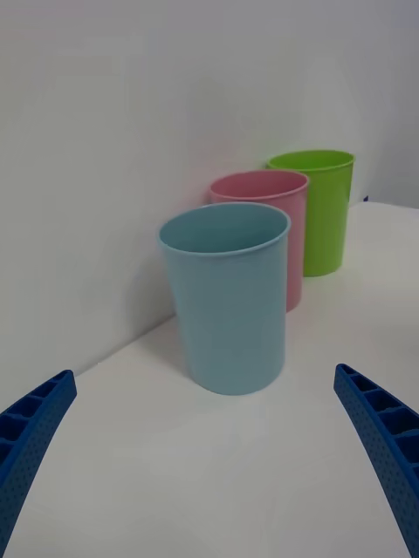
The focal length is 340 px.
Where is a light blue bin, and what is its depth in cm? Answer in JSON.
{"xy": [229, 305], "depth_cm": 39.5}
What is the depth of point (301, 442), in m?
0.406
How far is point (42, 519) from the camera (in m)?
0.369
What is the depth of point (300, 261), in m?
0.605
